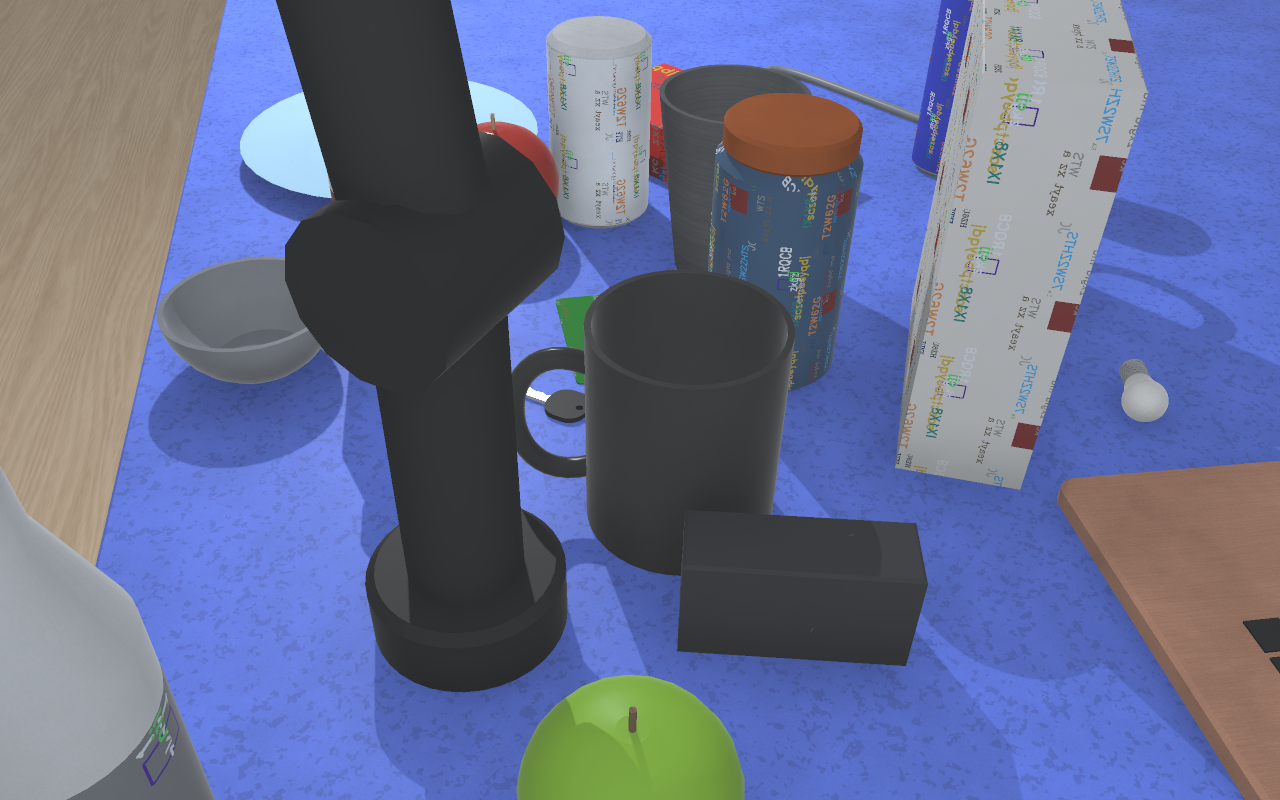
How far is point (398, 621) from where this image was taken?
416 millimetres

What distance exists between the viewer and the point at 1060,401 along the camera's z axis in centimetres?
58.7

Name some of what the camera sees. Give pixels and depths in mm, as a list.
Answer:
- key (561, 404): 572 mm
- jar (789, 212): 514 mm

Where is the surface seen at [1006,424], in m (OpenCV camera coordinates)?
(0.172, 0.012, 0.509)

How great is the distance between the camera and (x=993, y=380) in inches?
19.54

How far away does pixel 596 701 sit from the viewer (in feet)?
1.148

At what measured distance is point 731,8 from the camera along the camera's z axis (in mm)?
1075

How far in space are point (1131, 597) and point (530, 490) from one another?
0.897ft

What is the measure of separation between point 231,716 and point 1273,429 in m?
0.527

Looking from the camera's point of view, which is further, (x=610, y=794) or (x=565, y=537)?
(x=565, y=537)

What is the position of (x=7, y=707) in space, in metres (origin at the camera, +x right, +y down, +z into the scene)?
(-0.145, 0.070, 0.248)

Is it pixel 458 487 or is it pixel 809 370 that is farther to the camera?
pixel 809 370

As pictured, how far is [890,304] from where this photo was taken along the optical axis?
65.9 cm

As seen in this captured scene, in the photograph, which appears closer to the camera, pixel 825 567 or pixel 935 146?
pixel 825 567

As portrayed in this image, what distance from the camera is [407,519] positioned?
40.0 cm

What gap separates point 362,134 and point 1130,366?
44.8 cm

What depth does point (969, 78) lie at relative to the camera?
1.590 ft

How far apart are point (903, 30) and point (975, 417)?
2.113 feet
